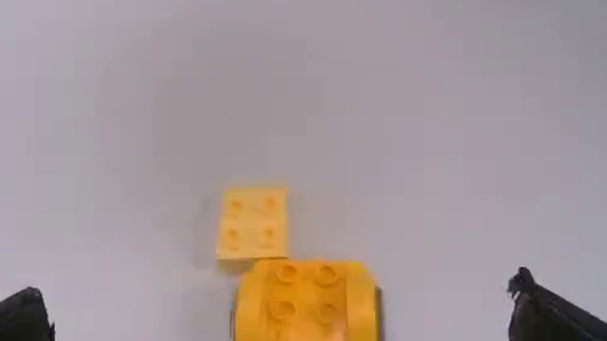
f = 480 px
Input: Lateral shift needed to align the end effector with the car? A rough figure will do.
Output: Something like 1 centimetre to the right.
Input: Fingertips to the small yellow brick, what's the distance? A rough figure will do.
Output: Roughly 13 centimetres.
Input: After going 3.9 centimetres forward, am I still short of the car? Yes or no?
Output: yes
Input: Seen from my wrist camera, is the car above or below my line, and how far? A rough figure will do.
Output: Should be 8 centimetres down.
